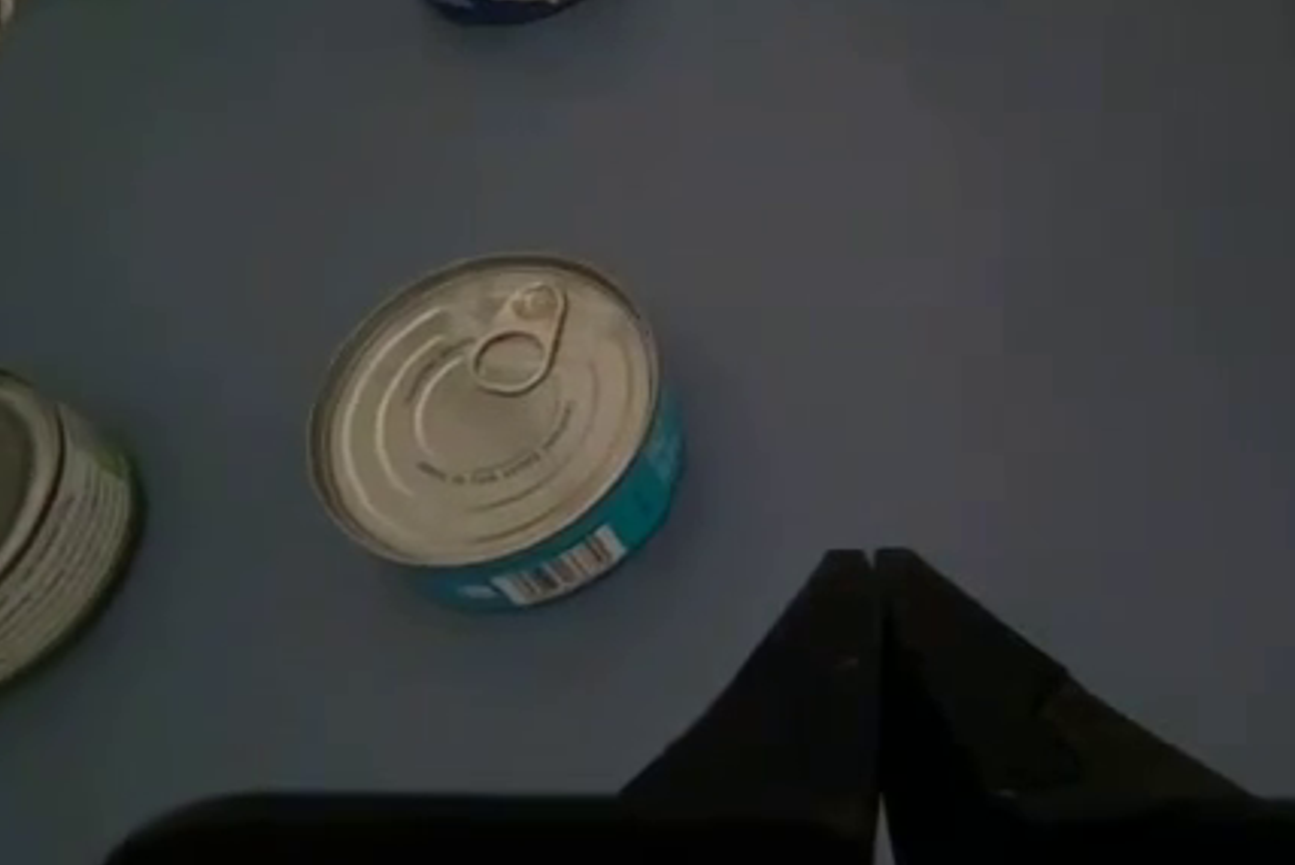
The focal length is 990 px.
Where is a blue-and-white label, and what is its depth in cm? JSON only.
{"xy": [535, 578], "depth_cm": 22.6}
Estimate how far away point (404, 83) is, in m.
0.348
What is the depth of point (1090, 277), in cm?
26.6
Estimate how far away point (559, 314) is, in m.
0.245
